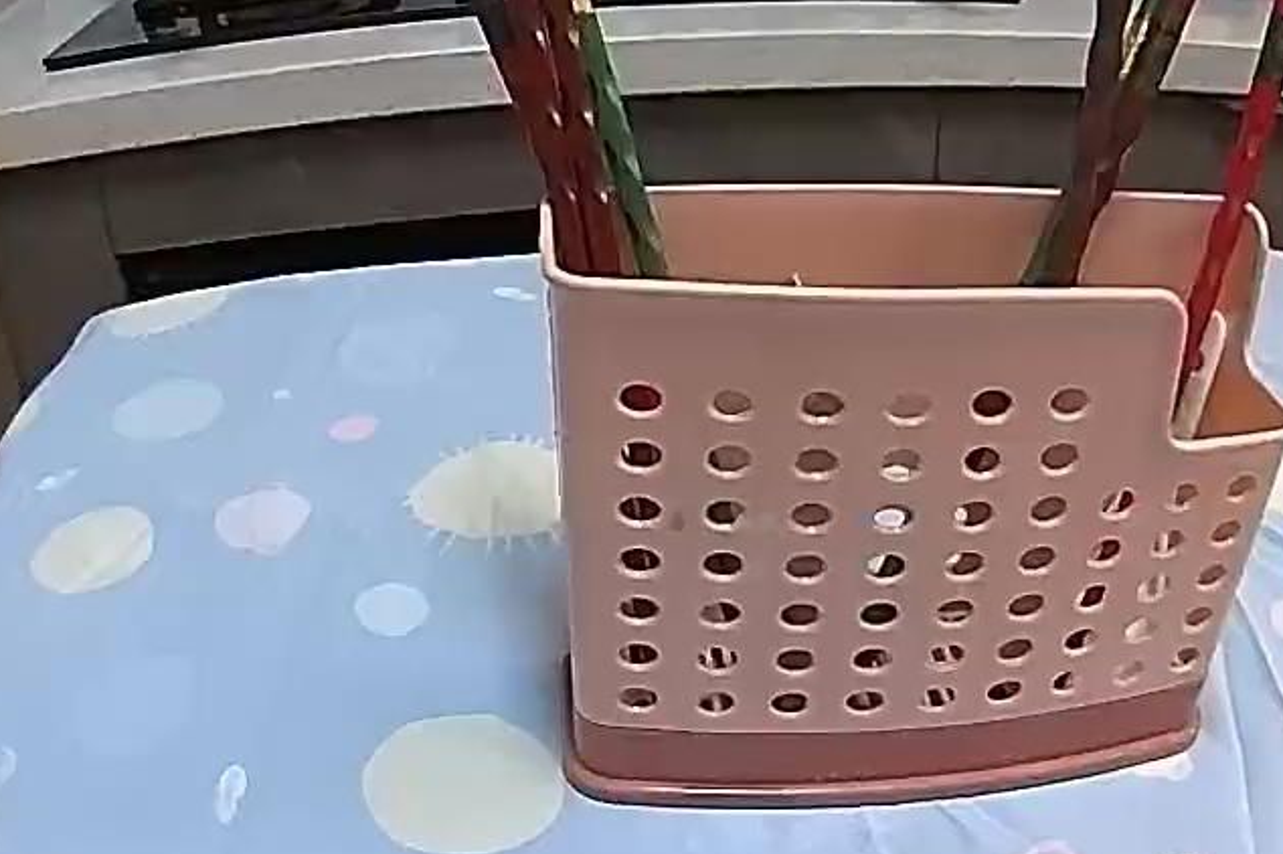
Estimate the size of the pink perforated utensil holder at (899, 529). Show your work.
Actual span ≈ 15.9 cm
Opposite edges: (913, 186), (940, 795)
Span in the image = √((940 − 913)² + (795 − 186)²) = 610 px
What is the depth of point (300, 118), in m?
0.776
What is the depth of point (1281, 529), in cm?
41.1
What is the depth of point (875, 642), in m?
0.294
